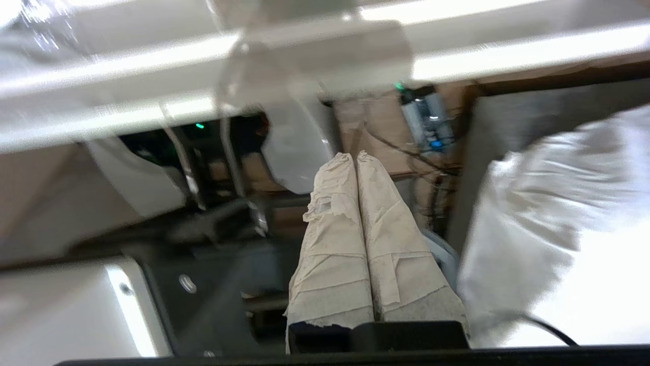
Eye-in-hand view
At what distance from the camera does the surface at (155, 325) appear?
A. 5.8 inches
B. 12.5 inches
B.
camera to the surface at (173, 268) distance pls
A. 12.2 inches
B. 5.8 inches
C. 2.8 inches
A.
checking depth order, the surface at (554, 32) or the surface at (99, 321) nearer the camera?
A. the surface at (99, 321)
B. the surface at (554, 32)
B.
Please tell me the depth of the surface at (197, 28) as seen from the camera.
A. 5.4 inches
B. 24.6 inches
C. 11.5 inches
C.
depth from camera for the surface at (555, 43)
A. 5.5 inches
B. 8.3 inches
B.
